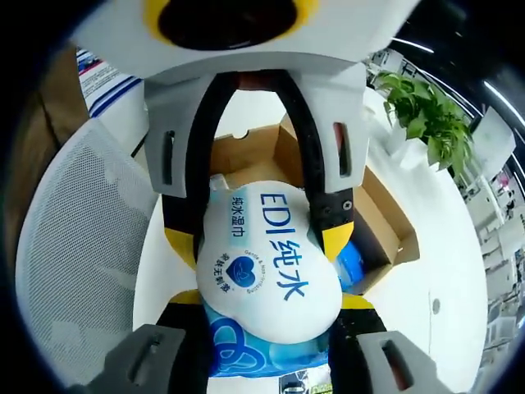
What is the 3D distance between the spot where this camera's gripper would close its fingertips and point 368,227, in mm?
135

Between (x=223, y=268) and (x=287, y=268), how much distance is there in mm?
31

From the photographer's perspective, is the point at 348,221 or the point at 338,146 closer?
the point at 338,146

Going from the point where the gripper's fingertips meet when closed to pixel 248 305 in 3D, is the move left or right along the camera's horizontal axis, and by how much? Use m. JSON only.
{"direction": "left", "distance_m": 0.021}

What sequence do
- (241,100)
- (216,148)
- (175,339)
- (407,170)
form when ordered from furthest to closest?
1. (241,100)
2. (407,170)
3. (216,148)
4. (175,339)

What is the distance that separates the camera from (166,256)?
229 millimetres

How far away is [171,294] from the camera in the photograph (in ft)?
0.657

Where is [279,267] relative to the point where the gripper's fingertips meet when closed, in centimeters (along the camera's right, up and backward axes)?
(-0.7, 2.8, 4.7)

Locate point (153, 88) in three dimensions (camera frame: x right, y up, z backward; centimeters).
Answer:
(-4.9, 5.1, -4.6)

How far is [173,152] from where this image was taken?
6.6 cm

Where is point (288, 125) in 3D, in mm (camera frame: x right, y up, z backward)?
(32, 161, -294)

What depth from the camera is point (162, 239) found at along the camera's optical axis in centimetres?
24.2

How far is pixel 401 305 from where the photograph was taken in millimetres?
219

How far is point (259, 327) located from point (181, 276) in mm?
205

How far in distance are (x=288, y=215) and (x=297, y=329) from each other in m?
0.063

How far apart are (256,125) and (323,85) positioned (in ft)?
1.427

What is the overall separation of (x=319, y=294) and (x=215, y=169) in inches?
10.96

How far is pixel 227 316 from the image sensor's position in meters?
0.068

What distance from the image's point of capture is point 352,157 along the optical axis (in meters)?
0.069

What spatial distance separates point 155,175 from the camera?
73 mm

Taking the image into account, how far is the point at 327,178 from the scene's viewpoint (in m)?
0.073

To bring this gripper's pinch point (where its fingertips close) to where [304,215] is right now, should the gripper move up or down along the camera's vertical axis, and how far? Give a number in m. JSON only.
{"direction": "up", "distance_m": 0.053}

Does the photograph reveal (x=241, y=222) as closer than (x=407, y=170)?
Yes

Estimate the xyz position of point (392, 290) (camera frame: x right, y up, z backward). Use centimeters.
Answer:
(22.0, -14.3, -23.6)

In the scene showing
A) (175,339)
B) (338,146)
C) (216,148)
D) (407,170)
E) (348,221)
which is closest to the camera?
(175,339)

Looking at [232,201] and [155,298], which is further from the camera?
[155,298]

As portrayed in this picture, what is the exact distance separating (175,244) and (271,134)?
25.9 centimetres
